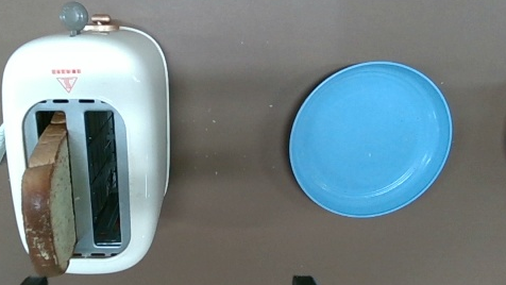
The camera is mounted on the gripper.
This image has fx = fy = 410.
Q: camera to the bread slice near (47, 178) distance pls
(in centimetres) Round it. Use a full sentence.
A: The bread slice near (47, 178) lies at roughly 30 centimetres from the camera.
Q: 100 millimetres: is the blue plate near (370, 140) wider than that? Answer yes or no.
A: Yes.
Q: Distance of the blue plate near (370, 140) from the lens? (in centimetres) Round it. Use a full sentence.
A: The distance between the lens and the blue plate near (370, 140) is 52 centimetres.
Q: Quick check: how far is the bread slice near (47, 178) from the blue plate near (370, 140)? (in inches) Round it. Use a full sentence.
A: From the bread slice near (47, 178) to the blue plate near (370, 140) it is 16 inches.
